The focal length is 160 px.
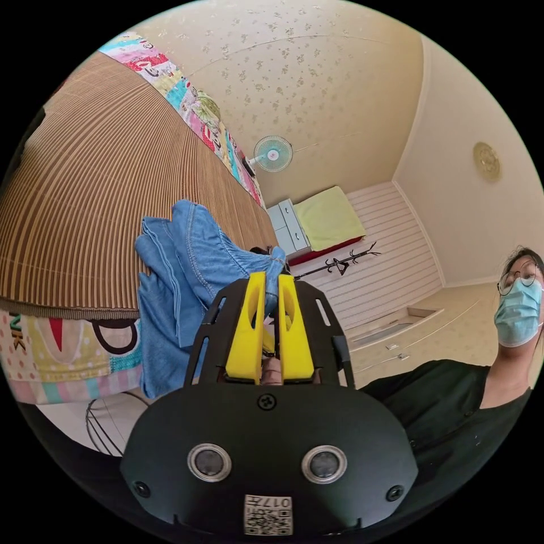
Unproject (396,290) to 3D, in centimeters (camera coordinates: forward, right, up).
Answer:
(243.1, 226.1, -23.6)

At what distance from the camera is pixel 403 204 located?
252.3 centimetres

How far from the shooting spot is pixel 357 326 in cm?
254.9

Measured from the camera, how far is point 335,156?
1876 mm

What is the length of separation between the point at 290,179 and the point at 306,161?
36.8cm

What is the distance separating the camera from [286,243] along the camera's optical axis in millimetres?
2406

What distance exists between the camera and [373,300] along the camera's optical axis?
2.53 metres

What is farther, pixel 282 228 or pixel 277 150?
pixel 282 228

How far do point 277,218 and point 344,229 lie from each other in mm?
1113

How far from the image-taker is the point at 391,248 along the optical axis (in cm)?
251.1

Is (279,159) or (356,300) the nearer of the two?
(279,159)

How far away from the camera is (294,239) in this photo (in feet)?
7.82

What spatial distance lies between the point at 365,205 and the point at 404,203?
39.18 inches

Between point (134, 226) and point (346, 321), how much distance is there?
9.811 ft

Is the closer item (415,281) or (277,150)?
(277,150)

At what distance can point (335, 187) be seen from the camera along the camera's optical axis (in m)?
2.50

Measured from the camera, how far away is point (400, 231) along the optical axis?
2.49 meters

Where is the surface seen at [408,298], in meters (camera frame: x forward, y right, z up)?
(2.355, 2.528, -0.390)

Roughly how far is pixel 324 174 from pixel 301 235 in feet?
3.68

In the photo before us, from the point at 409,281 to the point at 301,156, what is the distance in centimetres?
285.3

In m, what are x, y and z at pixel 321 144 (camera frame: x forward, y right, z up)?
(1.621, 0.620, 1.773)
